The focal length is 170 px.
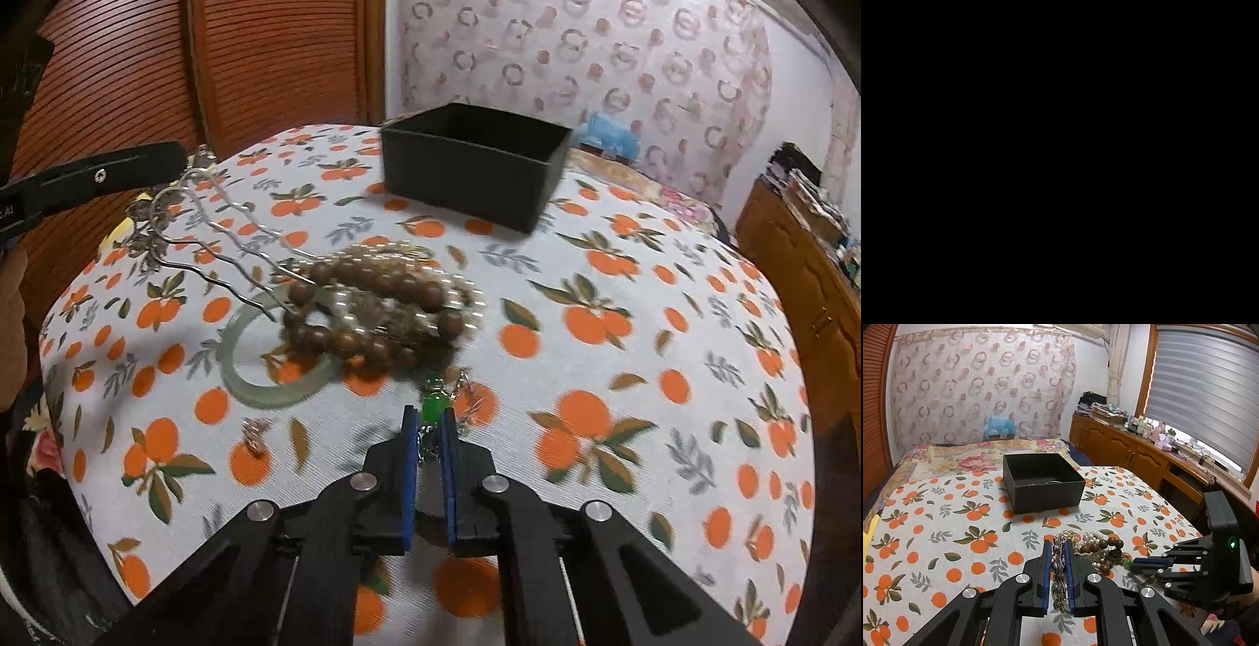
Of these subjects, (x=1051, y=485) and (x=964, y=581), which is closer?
(x=964, y=581)

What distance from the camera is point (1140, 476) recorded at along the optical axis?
146.0 cm

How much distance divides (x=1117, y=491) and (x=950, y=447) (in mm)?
1330

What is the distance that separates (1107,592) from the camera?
0.195 feet

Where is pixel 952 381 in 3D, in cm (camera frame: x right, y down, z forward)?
(-119.4, -120.1, 139.5)

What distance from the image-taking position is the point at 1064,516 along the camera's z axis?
302mm

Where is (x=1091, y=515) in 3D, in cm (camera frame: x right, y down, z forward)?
(5.7, 5.6, 31.9)

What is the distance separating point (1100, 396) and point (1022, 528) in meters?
2.27

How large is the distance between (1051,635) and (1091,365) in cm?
264.9

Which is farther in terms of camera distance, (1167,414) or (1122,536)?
(1167,414)

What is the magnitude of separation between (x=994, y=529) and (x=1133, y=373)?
92.81 inches

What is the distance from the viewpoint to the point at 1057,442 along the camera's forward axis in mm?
1587

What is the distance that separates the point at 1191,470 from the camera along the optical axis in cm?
103.4

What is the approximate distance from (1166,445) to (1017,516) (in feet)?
4.90

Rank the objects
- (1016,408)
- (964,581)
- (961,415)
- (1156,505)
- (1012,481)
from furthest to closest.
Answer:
1. (1016,408)
2. (961,415)
3. (1156,505)
4. (1012,481)
5. (964,581)

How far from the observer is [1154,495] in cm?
43.8

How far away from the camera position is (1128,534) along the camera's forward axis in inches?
11.35

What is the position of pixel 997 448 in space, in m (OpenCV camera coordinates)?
(-0.500, -0.295, 1.285)

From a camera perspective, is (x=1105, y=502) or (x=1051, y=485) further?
(x=1105, y=502)

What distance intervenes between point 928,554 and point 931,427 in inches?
80.82

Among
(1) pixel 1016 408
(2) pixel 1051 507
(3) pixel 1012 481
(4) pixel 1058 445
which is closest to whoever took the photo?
(3) pixel 1012 481

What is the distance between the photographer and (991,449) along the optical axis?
126.4 cm

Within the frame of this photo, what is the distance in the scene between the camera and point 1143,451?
140.1 centimetres
